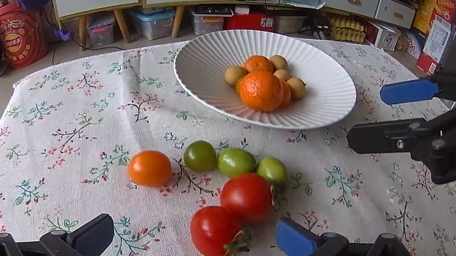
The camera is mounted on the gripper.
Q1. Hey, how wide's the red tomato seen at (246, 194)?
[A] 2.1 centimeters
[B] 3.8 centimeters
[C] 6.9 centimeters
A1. B

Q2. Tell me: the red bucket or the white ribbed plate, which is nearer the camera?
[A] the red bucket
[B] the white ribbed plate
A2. B

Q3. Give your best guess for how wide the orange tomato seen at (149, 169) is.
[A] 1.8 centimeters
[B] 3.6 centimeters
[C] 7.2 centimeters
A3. B

